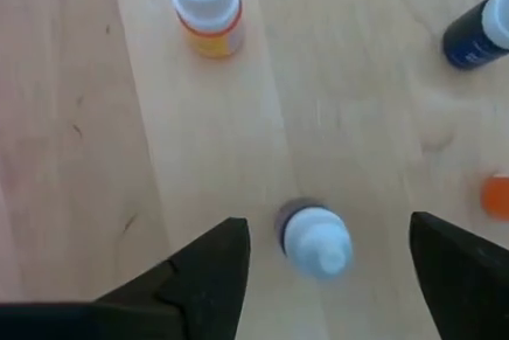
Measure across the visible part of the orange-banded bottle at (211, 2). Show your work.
Real span ~ 1.7 cm
Opposite edges: (173, 5), (241, 1)
Span in pixels = sqrt((241 - 173)**2 + (5 - 1)**2) = 68 px
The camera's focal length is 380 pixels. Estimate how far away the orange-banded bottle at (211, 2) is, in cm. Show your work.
Depth = focal length * real span / span in pixels = 380 * 1.7 / 68 = 9.5 cm
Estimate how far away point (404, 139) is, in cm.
14.2
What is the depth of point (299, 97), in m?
0.137
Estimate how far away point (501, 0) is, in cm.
11.1
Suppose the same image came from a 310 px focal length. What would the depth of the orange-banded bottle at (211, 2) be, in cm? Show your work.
Depth = focal length * real span / span in pixels = 310 * 1.7 / 68 = 7.8 cm
